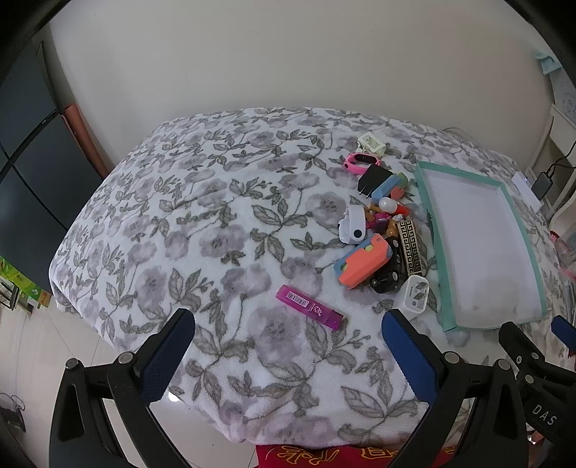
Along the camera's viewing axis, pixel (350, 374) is 20.1 cm out.
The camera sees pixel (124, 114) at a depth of 70.9 cm.
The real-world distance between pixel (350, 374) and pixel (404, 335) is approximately 15.2 cm.
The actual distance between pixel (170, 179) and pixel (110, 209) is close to 18.7 cm.
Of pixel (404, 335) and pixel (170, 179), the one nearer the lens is pixel (404, 335).
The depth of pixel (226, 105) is 61.4 cm.
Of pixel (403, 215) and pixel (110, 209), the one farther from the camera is pixel (110, 209).
